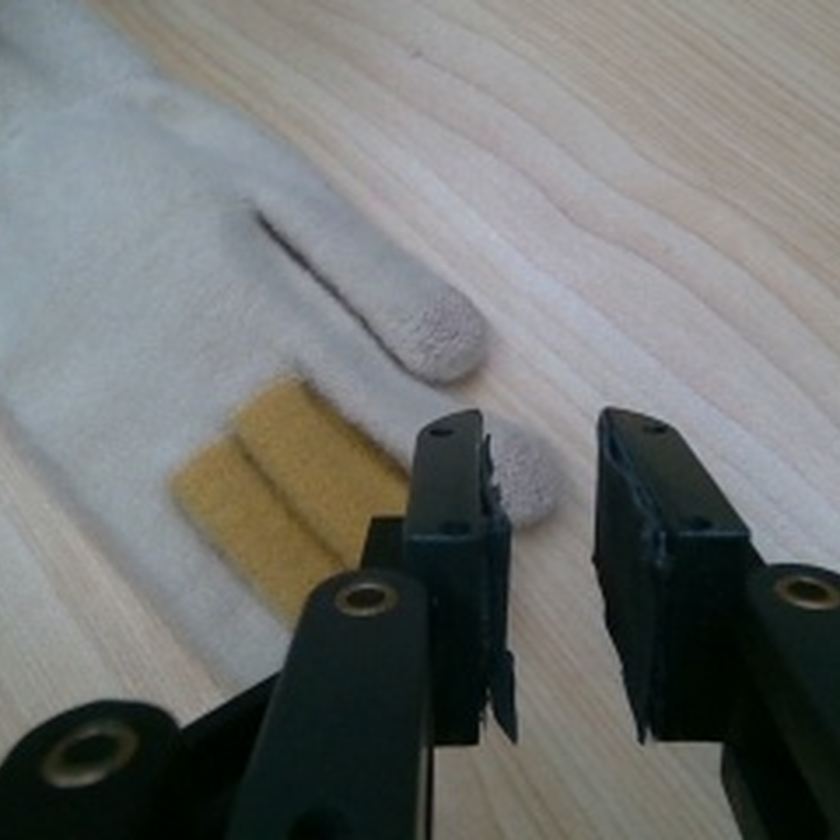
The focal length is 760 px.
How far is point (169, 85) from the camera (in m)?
0.189
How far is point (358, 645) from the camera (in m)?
0.063
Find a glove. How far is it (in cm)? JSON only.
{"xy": [166, 288], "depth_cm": 15.8}
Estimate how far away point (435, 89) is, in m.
0.206
